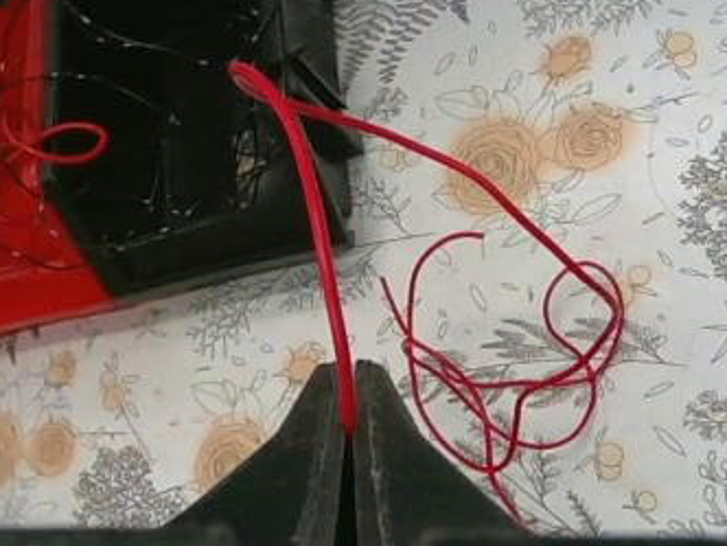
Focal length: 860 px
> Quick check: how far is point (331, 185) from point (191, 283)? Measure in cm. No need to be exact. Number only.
8
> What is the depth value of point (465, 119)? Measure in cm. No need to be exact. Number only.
38
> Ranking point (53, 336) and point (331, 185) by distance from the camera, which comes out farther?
point (53, 336)
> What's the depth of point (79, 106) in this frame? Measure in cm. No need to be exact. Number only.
38
